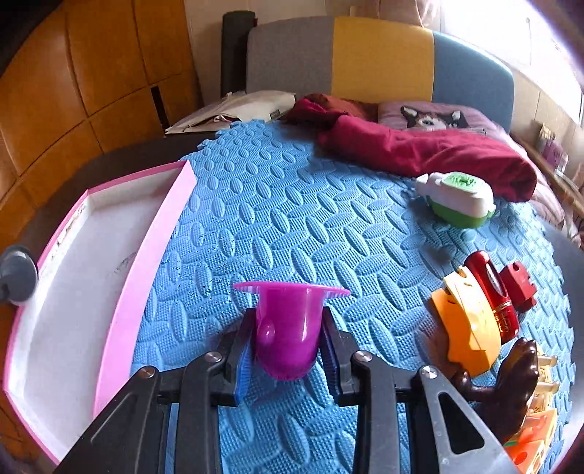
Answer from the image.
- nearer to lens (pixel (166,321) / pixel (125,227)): pixel (166,321)
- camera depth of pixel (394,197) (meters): 0.196
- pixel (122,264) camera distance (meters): 0.161
